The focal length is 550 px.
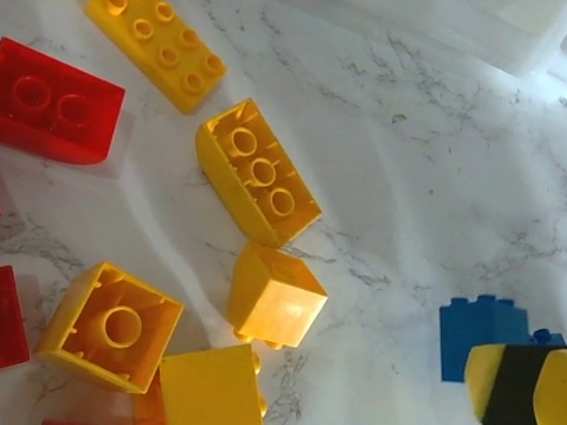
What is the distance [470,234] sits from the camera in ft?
1.17

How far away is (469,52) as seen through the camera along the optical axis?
0.36 metres

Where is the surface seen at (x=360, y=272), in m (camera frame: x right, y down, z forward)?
(0.041, 0.032, 0.293)

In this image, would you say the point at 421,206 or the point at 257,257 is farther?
the point at 421,206

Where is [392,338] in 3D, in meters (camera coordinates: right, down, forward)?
(0.058, 0.067, 0.295)

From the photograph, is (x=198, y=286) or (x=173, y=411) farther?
(x=198, y=286)

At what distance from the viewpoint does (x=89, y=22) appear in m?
0.24

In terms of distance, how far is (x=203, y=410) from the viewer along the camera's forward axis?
0.624 ft

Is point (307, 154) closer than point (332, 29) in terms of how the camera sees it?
Yes

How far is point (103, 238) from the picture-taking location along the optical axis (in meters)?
0.22

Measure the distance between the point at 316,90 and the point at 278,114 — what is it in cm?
3.4

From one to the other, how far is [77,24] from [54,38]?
0.52 inches

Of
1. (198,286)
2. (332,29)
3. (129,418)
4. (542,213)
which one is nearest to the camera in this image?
(129,418)

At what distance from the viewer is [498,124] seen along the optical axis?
0.41m

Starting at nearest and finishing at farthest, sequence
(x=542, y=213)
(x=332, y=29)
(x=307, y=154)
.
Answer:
1. (x=307, y=154)
2. (x=332, y=29)
3. (x=542, y=213)

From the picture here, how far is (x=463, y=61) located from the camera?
405mm

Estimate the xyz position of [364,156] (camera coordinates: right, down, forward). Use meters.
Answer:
(0.047, -0.033, 0.318)

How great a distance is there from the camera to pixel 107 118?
0.20m

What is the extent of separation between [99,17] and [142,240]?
0.327 feet

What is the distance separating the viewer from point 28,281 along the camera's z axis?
19.6cm

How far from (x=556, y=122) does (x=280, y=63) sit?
0.939 feet

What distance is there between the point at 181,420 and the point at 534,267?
0.30 metres

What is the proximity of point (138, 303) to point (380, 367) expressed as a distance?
15.2 centimetres
